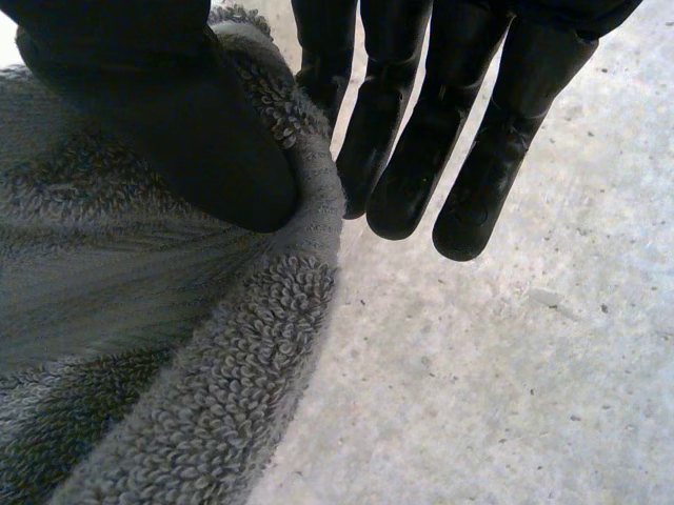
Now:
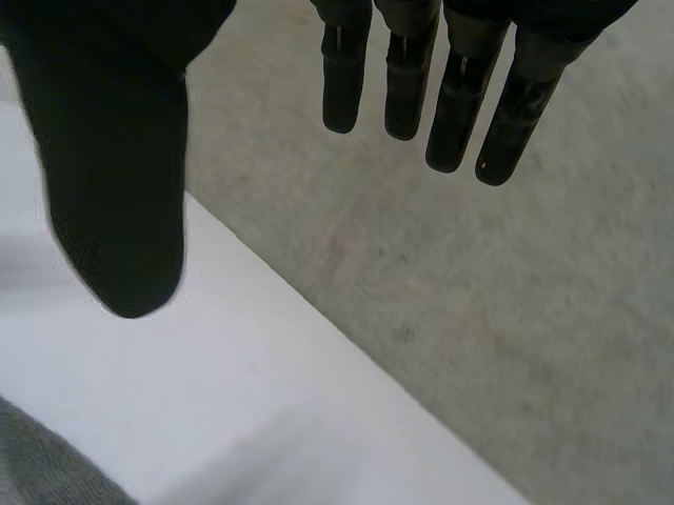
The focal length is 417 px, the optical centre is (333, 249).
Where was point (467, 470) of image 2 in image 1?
out of view
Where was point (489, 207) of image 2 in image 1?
[385, 414]
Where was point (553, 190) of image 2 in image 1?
[445, 397]
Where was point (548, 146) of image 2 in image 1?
[435, 351]
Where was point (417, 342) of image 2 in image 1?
out of view
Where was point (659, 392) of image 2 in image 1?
out of view
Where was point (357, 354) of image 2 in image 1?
out of view
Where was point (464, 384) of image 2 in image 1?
out of view
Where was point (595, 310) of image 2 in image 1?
out of view
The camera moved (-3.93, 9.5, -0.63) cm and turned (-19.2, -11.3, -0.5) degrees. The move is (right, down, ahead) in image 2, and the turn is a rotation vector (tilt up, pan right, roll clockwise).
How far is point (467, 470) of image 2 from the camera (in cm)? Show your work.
Same point in image 1: out of view, so can't triangulate
Depth by eye ≈ 56.4 cm
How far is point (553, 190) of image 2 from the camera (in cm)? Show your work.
Same point in image 1: (445, 397)
Lens distortion: small
Without the rotation = (445, 397) rotated by (19.2, 11.3, 0.5) degrees = (529, 258)
Disparity in y = 258 - 190 = 68 px
Pixels from centre = 258 - 249 = 9 px
Depth = (focal length × move down - pixels from centre × move ahead) / disparity = (417 × 9.5 - 9 × (-0.63)) / 68 = (3961.5 - (-5.67)) / 68 = 3967.17 / 68 = 58.3 cm
